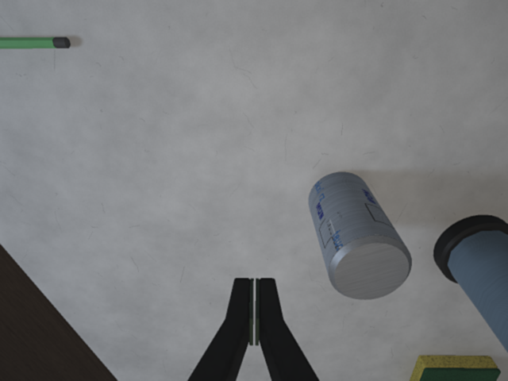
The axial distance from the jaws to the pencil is 217mm.
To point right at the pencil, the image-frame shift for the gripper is up.
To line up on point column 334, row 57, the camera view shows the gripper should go up.
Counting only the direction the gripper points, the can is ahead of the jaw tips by 114mm.
